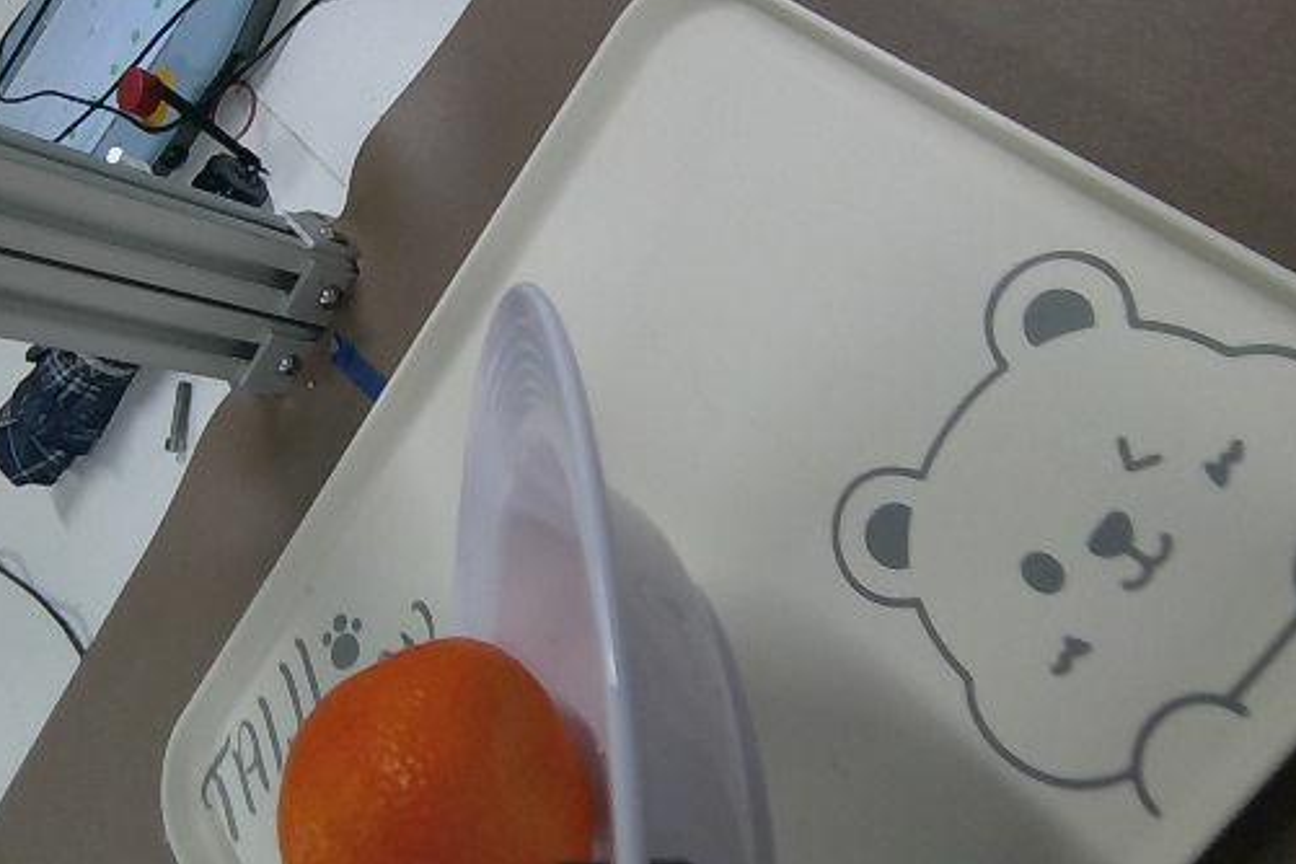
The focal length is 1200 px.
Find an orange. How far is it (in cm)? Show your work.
Location: (433, 785)
Edges: (285, 773), (588, 773)
Size in the image = 588 − 285 = 303 px
Physical size ≈ 4.9 cm
Depth = focal length × physical size ÷ size in the image = 1200 × 4.9 ÷ 303 = 19.4 cm
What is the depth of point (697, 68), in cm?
38.7
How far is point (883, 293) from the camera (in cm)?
33.0
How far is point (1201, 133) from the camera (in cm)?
29.0
